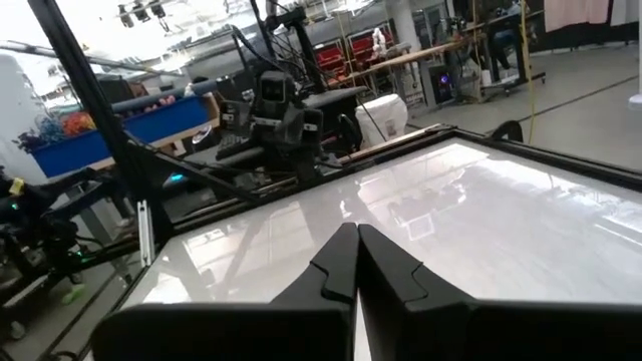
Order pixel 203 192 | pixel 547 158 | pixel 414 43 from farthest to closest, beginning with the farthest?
pixel 414 43 → pixel 203 192 → pixel 547 158

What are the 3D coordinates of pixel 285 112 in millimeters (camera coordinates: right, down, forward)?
(-74, -130, 595)

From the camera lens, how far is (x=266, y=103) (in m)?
0.59

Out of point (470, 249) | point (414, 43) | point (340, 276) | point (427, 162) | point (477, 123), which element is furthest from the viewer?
point (414, 43)

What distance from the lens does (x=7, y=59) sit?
10.496 feet

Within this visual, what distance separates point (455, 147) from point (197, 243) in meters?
0.58

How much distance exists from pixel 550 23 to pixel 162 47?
5611 millimetres

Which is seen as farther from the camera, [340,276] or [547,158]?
[547,158]

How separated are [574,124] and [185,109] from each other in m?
3.12

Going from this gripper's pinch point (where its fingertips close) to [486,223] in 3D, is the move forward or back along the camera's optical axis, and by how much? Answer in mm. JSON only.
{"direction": "forward", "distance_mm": 313}

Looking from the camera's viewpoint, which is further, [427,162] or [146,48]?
[146,48]

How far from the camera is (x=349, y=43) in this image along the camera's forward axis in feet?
15.29

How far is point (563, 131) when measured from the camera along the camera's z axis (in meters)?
2.71

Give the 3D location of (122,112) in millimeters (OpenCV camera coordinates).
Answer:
(-1296, -458, 2077)

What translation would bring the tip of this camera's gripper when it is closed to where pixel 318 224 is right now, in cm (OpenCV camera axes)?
(-2.4, 5.1, 46.9)

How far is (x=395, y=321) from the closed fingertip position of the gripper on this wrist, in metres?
0.04

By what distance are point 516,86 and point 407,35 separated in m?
1.63

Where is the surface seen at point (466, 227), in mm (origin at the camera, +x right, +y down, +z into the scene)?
(184, 56, 427)

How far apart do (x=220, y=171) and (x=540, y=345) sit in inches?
42.80

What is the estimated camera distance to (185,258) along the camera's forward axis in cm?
61.1

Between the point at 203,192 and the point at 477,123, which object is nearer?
the point at 203,192

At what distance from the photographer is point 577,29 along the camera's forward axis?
4.79 metres

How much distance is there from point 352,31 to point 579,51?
137.77 inches

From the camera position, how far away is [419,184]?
23.47 inches

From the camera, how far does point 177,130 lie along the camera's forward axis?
2.21 m

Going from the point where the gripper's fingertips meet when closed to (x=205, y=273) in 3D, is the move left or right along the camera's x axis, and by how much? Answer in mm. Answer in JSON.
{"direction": "left", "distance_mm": 208}

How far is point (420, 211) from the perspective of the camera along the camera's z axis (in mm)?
505
